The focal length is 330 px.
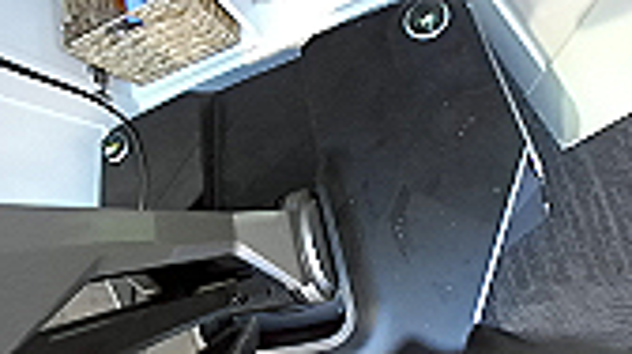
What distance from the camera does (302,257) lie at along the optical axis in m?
0.320

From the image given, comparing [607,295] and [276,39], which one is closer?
[607,295]

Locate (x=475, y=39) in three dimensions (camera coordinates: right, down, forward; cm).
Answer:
(20.3, -16.9, 39.3)

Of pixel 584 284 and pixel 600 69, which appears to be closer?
pixel 600 69

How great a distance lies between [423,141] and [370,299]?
0.634ft

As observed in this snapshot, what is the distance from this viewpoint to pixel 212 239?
230 millimetres

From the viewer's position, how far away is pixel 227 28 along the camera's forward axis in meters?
0.689

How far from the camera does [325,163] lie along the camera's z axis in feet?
1.332

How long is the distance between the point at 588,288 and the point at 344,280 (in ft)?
1.524

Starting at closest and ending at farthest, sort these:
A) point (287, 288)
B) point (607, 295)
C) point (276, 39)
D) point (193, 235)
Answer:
point (193, 235), point (287, 288), point (607, 295), point (276, 39)

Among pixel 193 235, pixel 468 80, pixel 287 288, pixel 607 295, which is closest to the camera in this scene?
pixel 193 235

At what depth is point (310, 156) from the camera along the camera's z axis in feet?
1.543

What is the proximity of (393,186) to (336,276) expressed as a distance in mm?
124

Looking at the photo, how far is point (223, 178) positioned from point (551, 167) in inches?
22.28

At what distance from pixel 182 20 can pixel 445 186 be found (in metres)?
0.571

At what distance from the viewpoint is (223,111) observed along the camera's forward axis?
0.572 metres

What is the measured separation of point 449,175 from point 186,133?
399 mm

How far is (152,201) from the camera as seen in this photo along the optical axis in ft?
1.725

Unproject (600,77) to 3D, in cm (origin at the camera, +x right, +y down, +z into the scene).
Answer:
(33.2, -11.6, 36.9)

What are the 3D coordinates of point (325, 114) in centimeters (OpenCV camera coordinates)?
(2.5, -8.9, 44.7)

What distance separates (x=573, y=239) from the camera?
0.553 meters

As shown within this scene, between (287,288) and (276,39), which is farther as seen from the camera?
(276,39)

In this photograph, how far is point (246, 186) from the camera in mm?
496
